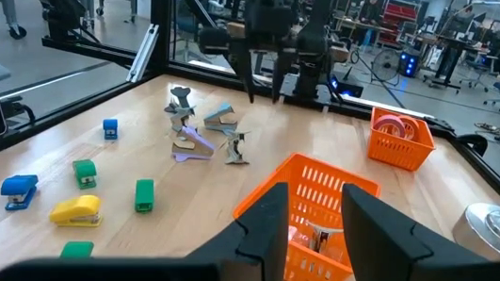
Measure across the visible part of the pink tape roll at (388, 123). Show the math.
Actual size: about 5.8 cm
Opposite edges: (376, 120), (404, 129)
Size in the image = sqrt((404 - 376)^2 + (129 - 120)^2) = 29 px
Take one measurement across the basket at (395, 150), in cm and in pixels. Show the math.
Actual size: about 10.3 cm
Opposite edges: (371, 132), (432, 150)
Size in the image = sqrt((432 - 371)^2 + (150 - 132)^2) = 64 px
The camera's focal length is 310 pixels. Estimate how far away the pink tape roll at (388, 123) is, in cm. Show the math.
Depth = focal length * actual size / size in the image = 310 * 5.8 / 29 = 62.0 cm
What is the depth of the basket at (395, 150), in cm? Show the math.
Depth = focal length * actual size / size in the image = 310 * 10.3 / 64 = 49.9 cm
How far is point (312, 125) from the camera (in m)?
0.633
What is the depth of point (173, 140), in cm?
46.0
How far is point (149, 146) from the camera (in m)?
0.429
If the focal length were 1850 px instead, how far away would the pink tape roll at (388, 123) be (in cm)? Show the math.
Depth = focal length * actual size / size in the image = 1850 * 5.8 / 29 = 370.0 cm
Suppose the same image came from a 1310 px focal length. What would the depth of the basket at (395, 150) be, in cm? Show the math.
Depth = focal length * actual size / size in the image = 1310 * 10.3 / 64 = 210.8 cm
